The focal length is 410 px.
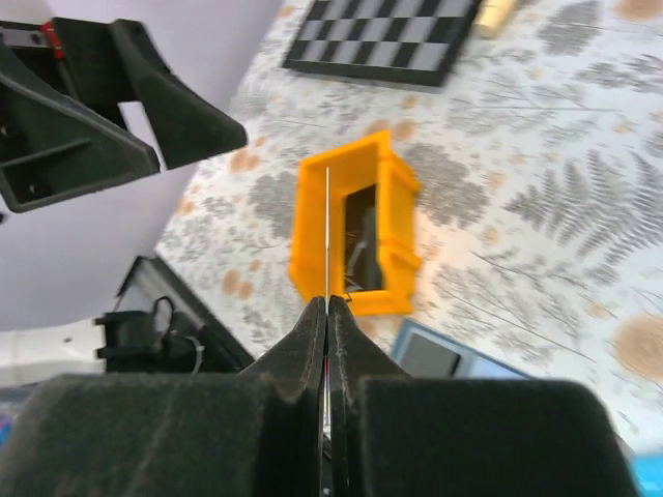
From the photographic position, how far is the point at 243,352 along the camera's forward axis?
55.6cm

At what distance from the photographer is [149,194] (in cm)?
77.6

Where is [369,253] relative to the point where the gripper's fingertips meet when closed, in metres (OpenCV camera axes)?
(0.045, -0.019, 0.323)

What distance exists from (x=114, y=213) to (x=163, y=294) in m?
0.180

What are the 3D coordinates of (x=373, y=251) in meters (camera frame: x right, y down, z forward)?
(0.048, -0.002, 0.469)

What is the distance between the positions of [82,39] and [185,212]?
1.731ft

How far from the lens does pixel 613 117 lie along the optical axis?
0.358m

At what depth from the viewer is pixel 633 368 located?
0.981 ft

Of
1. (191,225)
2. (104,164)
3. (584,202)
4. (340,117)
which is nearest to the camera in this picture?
(104,164)

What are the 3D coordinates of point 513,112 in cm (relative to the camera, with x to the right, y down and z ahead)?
(18.8, -14.5, 41.7)

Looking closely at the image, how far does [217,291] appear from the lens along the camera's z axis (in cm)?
63.0

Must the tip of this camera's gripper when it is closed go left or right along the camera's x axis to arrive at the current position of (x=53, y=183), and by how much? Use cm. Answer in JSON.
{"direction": "left", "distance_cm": 14.5}

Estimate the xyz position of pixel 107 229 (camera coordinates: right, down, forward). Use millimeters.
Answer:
(-419, -43, 752)

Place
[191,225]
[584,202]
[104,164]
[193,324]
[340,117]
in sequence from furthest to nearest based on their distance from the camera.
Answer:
1. [191,225]
2. [193,324]
3. [340,117]
4. [584,202]
5. [104,164]

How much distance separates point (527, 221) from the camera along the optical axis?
377 millimetres

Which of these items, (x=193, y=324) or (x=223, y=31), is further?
(x=223, y=31)

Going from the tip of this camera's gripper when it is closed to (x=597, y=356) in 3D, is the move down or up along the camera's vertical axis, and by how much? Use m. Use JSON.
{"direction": "down", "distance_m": 0.062}

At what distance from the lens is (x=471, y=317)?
38.3 cm

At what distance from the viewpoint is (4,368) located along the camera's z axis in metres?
0.427

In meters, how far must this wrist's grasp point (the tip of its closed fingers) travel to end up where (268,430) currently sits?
0.111

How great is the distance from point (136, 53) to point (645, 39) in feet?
1.395

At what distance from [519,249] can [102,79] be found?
0.358 meters

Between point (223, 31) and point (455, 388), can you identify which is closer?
point (455, 388)

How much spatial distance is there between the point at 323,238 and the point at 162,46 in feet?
1.596

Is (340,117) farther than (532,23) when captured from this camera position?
Yes

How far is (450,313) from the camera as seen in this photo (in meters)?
0.397

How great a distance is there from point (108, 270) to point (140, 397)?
863 mm
